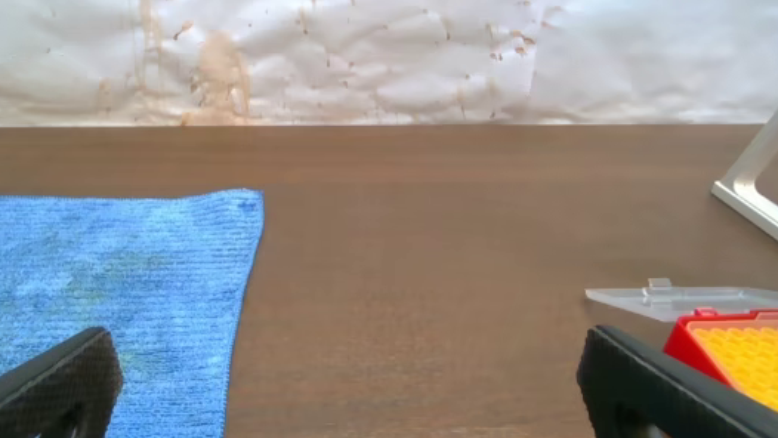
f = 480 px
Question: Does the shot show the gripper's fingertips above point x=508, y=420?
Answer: Yes.

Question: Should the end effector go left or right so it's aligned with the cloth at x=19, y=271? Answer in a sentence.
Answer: For alignment with the cloth, the direction of travel is left.

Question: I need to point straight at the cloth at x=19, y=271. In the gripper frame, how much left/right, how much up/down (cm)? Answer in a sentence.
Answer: Aligning the claw with the cloth at x=19, y=271 in the gripper frame takes 25.8 centimetres to the left and 15.2 centimetres down.

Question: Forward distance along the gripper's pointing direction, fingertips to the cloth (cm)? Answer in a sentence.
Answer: Projected onto the approach axis, the distance from the fingertips to the cloth comes to 20.8 centimetres.

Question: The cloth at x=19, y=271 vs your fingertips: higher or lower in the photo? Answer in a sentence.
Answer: The cloth at x=19, y=271 is higher in the photo.

